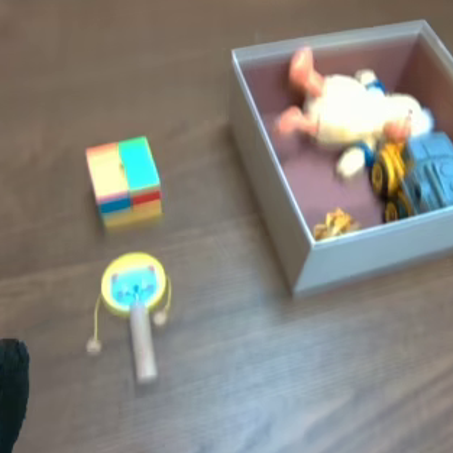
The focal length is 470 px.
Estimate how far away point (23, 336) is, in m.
0.349
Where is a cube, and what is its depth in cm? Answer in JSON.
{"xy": [123, 181], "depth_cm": 36.8}
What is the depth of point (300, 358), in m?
0.357
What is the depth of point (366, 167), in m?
0.454
